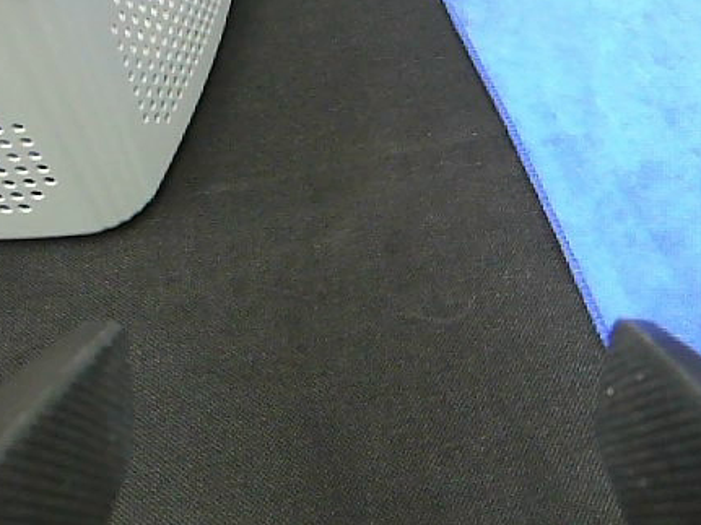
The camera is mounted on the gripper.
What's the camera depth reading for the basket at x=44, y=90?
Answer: about 0.362 metres
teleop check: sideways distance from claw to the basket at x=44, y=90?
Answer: left: 0.140 metres
